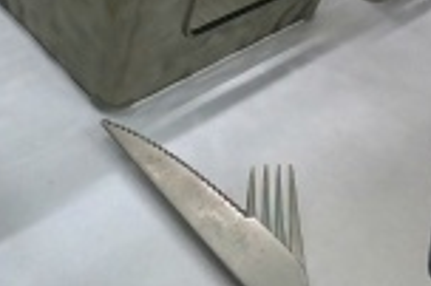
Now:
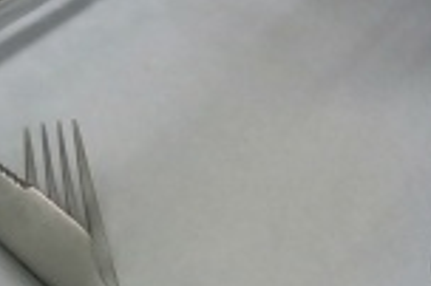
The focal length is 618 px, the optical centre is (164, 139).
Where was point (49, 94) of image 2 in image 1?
[255, 144]
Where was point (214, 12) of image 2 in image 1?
[396, 88]
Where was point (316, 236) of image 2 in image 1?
out of view
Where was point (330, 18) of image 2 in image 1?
out of view
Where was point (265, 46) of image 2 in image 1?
out of view
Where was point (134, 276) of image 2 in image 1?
out of view
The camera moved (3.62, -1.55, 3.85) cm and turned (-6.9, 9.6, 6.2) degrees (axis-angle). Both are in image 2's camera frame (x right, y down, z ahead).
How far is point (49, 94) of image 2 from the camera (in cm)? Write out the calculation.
Match in image 1: (255, 144)
Lens distortion: small
With the camera's turn undone = (255, 144) rotated by (6.9, -9.6, -6.2) degrees = (147, 65)
Shift in x = 147 - 49 = 98 px
Pixels from centre = 147 - 164 = -17 px
Depth = (focal length · move right - pixels from centre · move ahead) / shift = (618 · 3.62 - (-17) · 3.85) / 98 = (2237.16 - (-65.45)) / 98 = 2302.61 / 98 = 23.5 cm
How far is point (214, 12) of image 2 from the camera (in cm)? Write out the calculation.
Match in image 1: (396, 88)
Lens distortion: small
With the camera's turn undone = (396, 88) rotated by (6.9, -9.6, -6.2) degrees = (277, -3)
Shift in x = 277 - 214 = 63 px
Pixels from centre = 277 - 164 = 113 px
Depth = (focal length · move right - pixels from centre · move ahead) / shift = (618 · 3.62 - 113 · 3.85) / 63 = (2237.16 - 435.05) / 63 = 1802.11 / 63 = 28.6 cm
